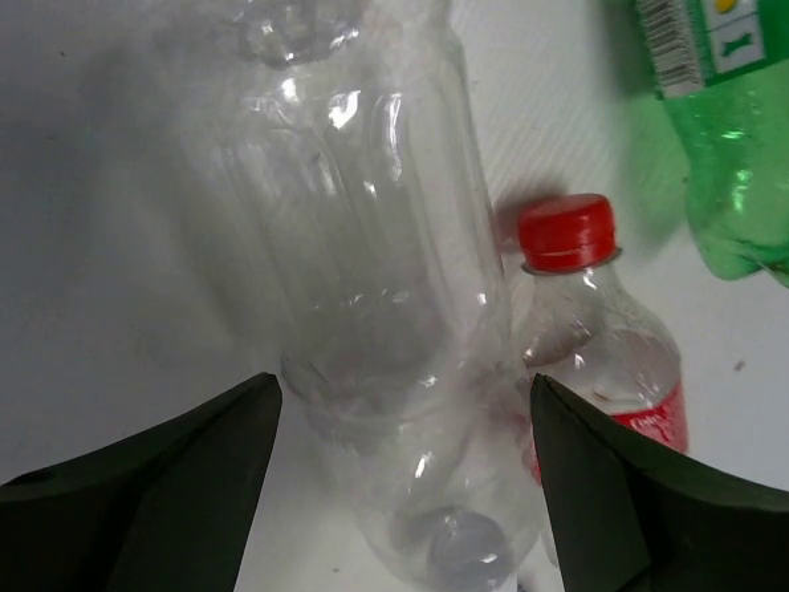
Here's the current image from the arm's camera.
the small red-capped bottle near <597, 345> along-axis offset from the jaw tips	2.0 centimeters
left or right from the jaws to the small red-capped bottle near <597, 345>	right
